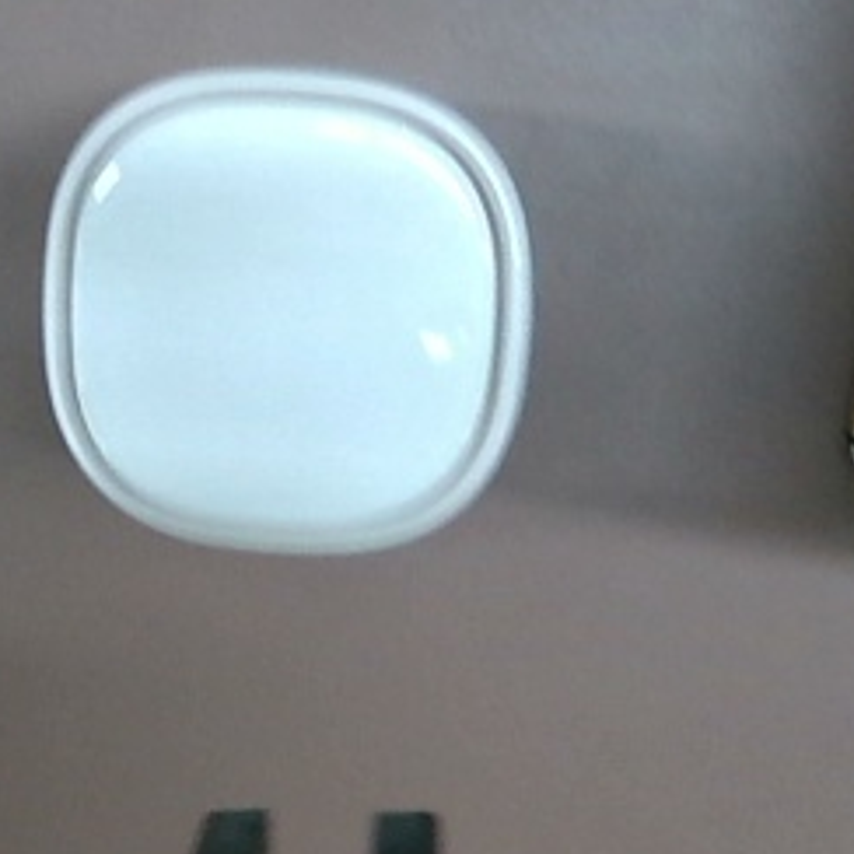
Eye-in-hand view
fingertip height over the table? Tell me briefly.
I'd estimate 35.2 centimeters.

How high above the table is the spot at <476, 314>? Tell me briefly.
It's 13.0 centimeters up.

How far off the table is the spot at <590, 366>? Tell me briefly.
Its height is 0.0 centimeters.

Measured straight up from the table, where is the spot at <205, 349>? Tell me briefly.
Its height is 13.2 centimeters.

